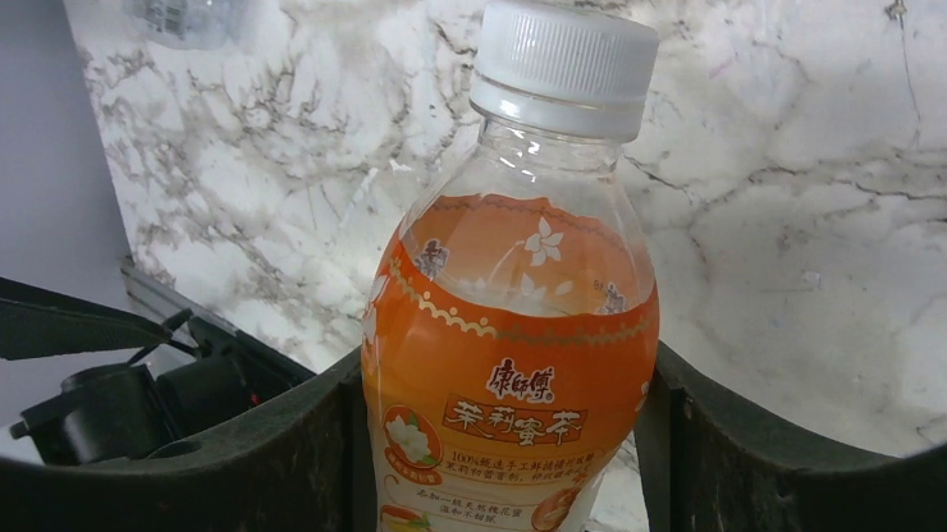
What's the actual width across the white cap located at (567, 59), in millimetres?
20 mm

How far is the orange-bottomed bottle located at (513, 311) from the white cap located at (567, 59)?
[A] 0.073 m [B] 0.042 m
[B]

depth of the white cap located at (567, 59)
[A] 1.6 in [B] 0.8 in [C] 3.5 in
[C]

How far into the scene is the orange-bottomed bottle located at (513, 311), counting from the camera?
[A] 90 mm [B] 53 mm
[A]

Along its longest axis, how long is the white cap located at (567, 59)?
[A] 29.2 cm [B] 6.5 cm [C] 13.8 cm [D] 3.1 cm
[D]

